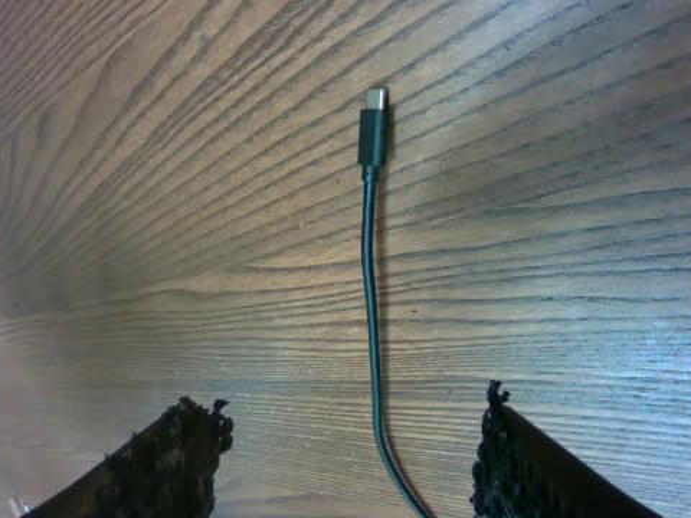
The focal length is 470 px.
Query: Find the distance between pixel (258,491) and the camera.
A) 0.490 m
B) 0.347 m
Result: B) 0.347 m
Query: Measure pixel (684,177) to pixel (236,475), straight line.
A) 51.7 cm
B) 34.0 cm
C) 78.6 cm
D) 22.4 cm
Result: B) 34.0 cm
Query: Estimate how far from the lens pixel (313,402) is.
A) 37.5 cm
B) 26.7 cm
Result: B) 26.7 cm
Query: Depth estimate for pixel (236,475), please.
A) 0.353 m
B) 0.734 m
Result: A) 0.353 m
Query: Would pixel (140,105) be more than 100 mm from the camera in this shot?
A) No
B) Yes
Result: B) Yes
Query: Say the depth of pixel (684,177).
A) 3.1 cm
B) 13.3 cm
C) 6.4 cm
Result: B) 13.3 cm
